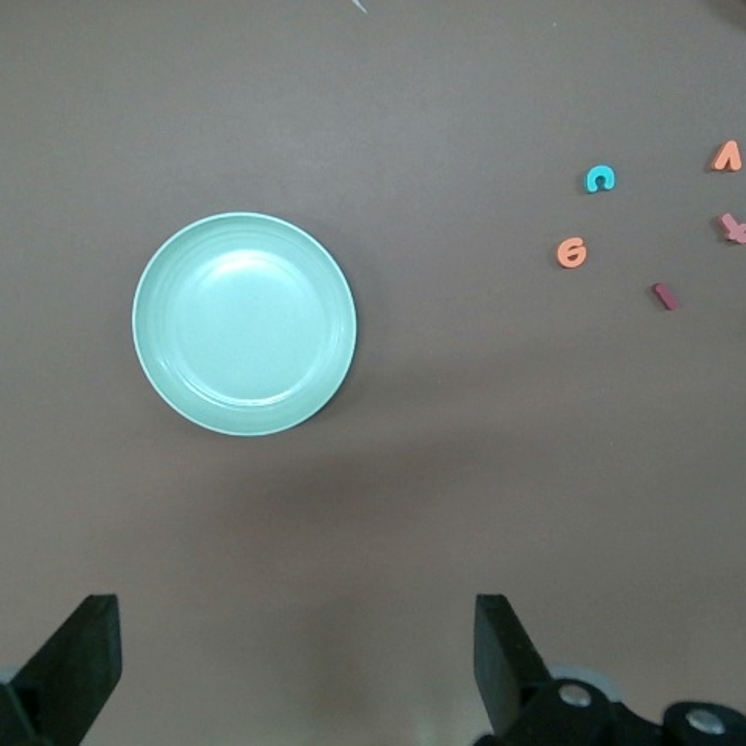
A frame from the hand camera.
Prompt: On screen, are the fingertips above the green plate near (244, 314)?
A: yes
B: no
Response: B

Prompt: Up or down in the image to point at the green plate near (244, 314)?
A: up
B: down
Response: A

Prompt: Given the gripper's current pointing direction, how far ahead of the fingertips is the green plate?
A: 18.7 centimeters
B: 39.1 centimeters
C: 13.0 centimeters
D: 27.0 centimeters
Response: B

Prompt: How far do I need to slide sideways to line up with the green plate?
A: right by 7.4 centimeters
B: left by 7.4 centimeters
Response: B

